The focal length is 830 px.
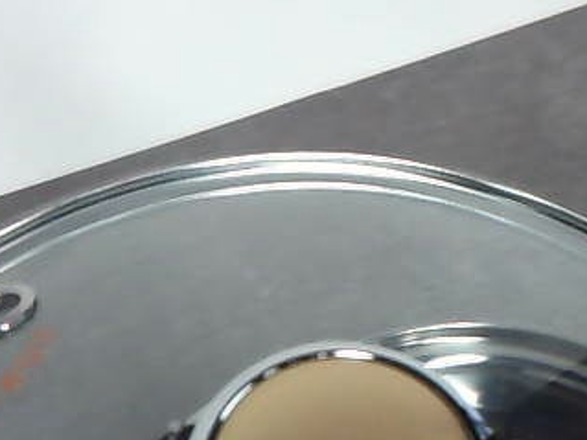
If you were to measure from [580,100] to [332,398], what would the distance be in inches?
29.04

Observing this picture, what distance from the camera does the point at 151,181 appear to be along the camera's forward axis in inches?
9.07

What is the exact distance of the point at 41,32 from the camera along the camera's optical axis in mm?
705

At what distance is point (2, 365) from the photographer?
0.187 meters

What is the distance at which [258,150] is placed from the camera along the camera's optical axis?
0.782 metres

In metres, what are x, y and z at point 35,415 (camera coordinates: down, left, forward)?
(0.041, 0.053, 0.175)

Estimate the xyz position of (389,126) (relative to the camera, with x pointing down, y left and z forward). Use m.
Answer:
(-0.088, -0.090, 0.791)

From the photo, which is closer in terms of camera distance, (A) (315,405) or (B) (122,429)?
(A) (315,405)

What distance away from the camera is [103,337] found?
0.190 meters

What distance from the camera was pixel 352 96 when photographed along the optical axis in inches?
33.10

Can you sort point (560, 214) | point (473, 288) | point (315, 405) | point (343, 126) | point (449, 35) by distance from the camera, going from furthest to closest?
point (449, 35) → point (343, 126) → point (560, 214) → point (473, 288) → point (315, 405)

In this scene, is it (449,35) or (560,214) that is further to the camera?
(449,35)

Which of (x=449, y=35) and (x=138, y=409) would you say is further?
(x=449, y=35)

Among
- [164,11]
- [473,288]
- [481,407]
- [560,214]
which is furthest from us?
[164,11]

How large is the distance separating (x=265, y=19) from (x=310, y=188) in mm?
579

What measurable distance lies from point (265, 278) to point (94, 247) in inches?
1.79

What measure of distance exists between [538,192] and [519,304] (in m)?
0.524

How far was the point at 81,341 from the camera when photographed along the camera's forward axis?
190mm

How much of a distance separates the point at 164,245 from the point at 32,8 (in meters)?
0.540

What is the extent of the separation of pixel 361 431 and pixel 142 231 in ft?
0.392

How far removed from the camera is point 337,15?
80.7 centimetres

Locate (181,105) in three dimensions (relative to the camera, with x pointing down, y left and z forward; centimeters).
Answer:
(-10.5, 10.3, 78.7)

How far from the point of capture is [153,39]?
2.442 ft
